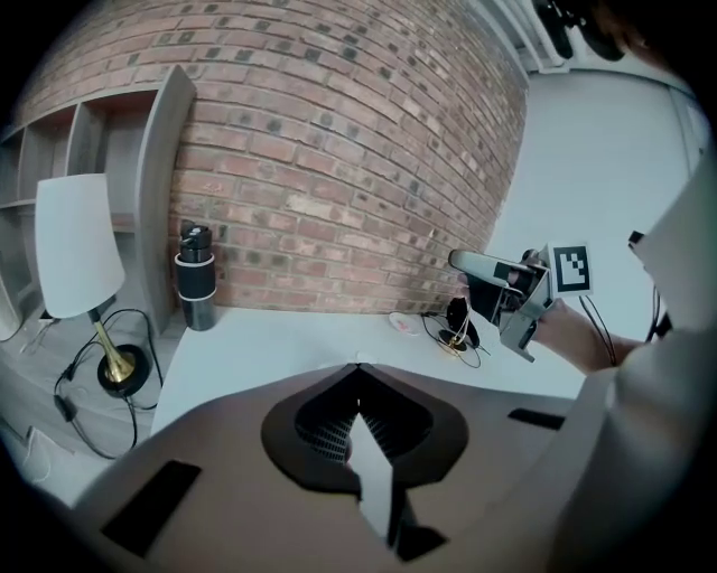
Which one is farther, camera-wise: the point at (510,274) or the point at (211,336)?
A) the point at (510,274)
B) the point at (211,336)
B
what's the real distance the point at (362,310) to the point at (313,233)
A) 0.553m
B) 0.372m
B
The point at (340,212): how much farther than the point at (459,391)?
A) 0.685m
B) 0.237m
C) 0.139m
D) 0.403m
D
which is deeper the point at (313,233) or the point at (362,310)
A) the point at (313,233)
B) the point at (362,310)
B
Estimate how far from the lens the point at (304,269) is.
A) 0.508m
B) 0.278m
A
